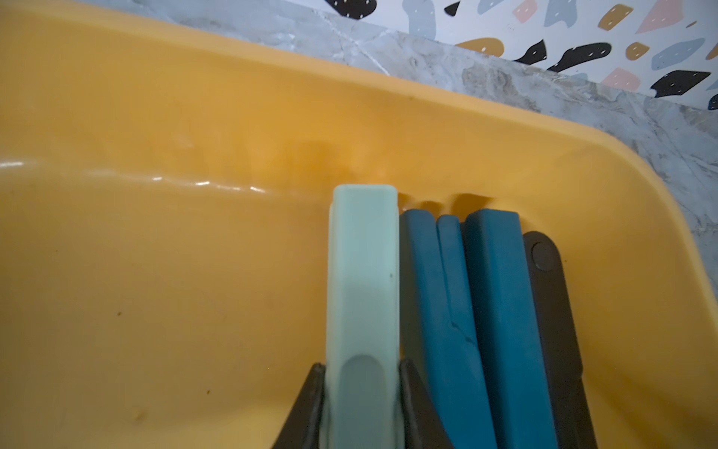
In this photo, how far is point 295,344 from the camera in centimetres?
12.4

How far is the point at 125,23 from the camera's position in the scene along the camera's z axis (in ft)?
0.260

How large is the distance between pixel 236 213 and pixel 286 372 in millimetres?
79

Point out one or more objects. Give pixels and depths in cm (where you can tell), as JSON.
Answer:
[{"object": "storage box", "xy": [156, 116], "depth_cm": 10.2}, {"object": "mint pliers", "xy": [363, 272]}]

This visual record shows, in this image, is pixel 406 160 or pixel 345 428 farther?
pixel 406 160

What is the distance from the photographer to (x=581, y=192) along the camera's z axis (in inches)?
5.17

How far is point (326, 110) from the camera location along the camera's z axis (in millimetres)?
100

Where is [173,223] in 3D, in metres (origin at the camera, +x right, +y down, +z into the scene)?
(-0.089, -0.004, 0.124)

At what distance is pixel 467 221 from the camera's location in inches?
5.06

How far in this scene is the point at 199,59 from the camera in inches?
3.36

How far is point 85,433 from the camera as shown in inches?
3.94

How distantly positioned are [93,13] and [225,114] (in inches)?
1.63

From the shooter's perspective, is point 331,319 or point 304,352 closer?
point 331,319

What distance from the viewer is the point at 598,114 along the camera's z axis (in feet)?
0.804

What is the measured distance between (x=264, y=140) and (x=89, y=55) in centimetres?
5.8

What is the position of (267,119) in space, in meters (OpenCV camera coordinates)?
(-0.036, -0.044, 0.104)

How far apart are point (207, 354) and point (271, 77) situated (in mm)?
113

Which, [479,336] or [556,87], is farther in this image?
[556,87]
